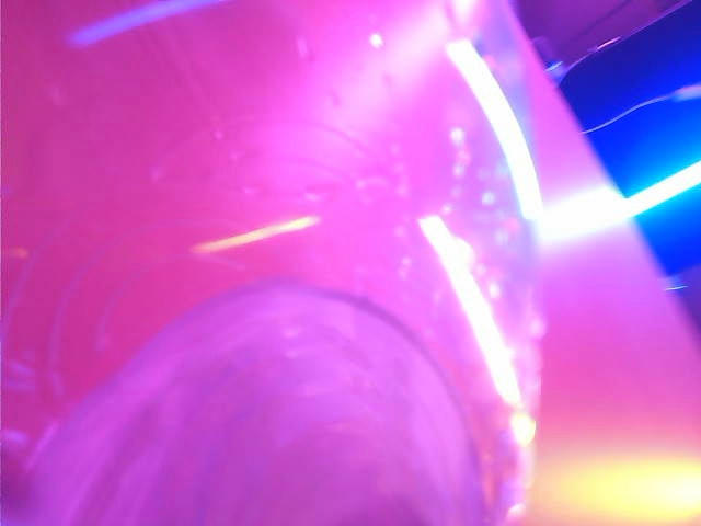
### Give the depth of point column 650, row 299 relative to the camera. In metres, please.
0.60m.

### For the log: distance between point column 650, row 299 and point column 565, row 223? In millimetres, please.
Around 183mm.

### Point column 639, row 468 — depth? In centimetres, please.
Maybe 45cm.

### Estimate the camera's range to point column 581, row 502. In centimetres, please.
Somewhere near 38cm.

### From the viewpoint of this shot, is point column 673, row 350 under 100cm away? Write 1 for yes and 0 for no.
1

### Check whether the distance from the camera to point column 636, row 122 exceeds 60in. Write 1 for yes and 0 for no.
0

